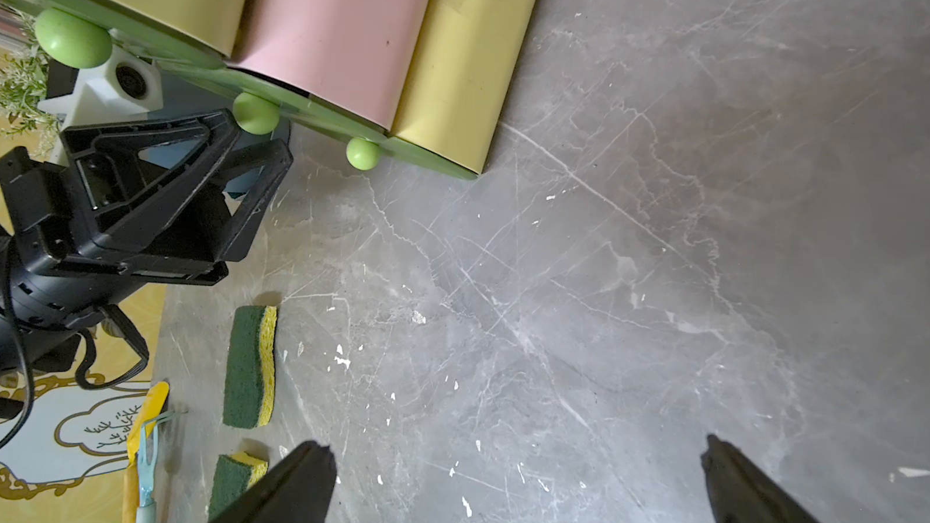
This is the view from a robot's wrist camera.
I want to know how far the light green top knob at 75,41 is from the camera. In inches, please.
6.0
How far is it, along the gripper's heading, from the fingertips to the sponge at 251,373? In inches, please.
9.0
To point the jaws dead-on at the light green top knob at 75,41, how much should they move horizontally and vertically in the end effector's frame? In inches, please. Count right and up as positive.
[-6.6, 3.3]
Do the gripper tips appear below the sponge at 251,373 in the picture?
yes
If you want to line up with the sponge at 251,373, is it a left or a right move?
left
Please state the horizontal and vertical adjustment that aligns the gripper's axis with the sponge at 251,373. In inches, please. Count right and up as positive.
[-10.1, -7.8]
